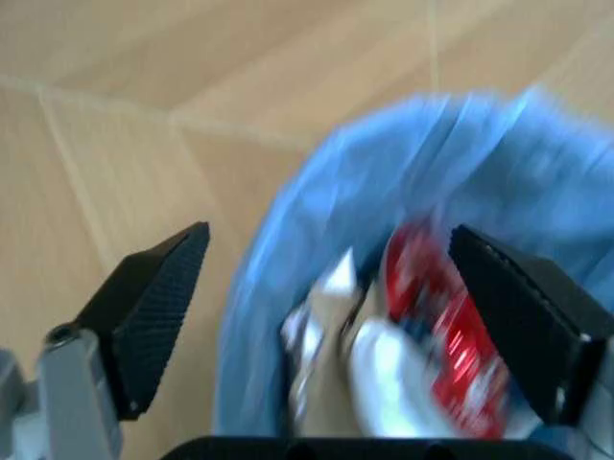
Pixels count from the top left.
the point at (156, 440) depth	32cm
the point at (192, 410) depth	34cm
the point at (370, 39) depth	58cm
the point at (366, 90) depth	53cm
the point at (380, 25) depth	59cm
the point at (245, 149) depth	47cm
